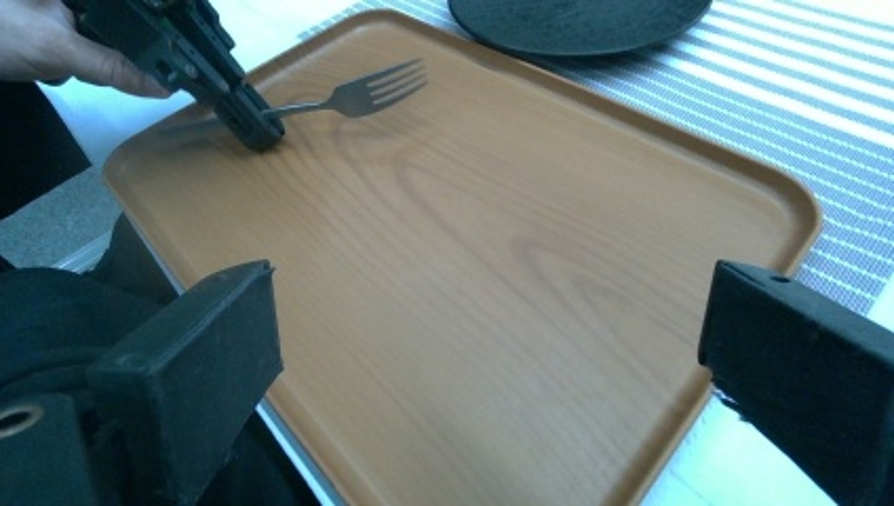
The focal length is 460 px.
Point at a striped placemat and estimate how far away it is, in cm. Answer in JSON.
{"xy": [833, 95], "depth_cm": 29.3}
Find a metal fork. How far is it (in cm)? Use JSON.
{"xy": [359, 98], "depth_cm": 31.7}
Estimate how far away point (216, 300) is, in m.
0.074
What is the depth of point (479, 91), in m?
0.331
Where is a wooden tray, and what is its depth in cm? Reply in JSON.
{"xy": [507, 275], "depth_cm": 23.7}
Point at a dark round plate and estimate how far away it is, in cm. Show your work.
Position in the image: (580, 22)
Edges: (464, 28), (688, 28)
Size in the image = 688 − 464 = 224 px
Real size ≈ 16.3 cm
Depth = focal length × real size / size in the image = 460 × 16.3 / 224 = 33.5 cm
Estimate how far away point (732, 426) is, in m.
0.186
